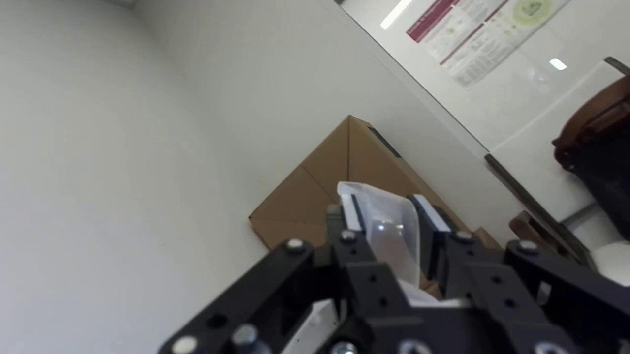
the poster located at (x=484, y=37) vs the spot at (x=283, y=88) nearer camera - The spot at (x=283, y=88).
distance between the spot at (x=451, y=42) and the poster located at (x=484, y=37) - 0.18 meters.
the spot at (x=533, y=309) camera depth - 0.09 meters.
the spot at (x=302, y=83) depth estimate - 1.35 meters.
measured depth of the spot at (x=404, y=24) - 2.25 meters.
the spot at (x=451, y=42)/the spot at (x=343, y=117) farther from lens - The spot at (x=451, y=42).
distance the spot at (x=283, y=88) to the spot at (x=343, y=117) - 0.28 meters.
